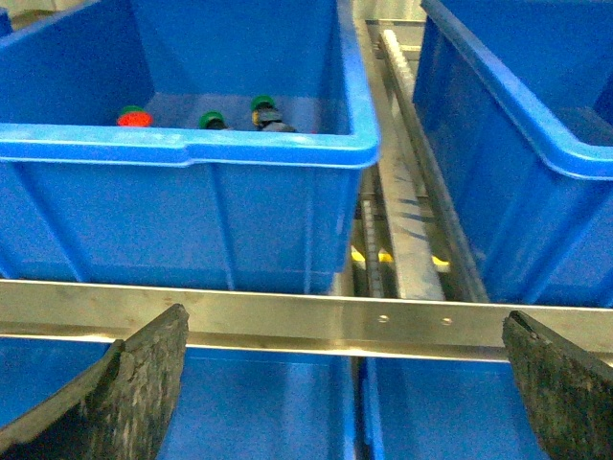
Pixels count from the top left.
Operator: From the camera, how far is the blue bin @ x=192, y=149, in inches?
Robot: 8.8
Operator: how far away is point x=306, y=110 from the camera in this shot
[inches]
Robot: 24.6
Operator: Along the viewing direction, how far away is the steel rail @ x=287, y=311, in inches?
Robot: 11.7
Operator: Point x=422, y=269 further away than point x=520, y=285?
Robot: Yes.
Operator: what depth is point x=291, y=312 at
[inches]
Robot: 11.7
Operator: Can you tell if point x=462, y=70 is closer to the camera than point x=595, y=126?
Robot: Yes.
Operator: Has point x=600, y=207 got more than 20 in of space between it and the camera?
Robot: No.
